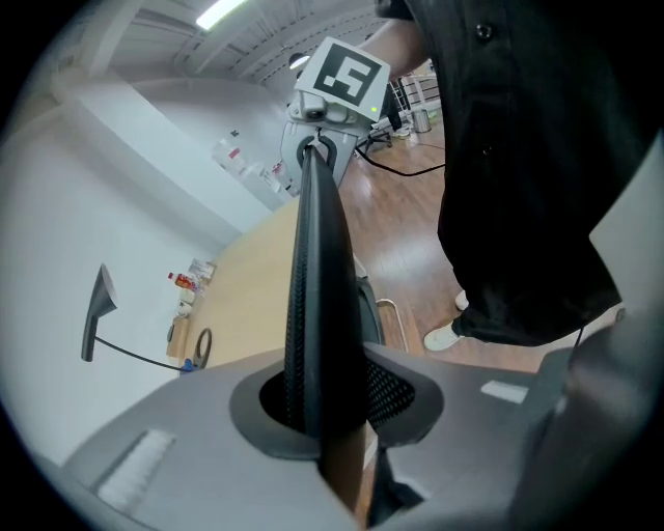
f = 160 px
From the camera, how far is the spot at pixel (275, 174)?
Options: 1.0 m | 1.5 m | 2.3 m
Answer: 2.3 m
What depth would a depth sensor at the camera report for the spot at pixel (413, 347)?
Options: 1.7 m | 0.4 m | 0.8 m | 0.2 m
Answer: 0.8 m
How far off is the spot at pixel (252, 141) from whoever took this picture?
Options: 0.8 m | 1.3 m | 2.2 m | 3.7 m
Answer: 2.2 m
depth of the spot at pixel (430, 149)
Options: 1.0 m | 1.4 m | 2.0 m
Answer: 1.4 m
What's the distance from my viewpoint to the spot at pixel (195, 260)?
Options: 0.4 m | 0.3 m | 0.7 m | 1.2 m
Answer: 0.7 m
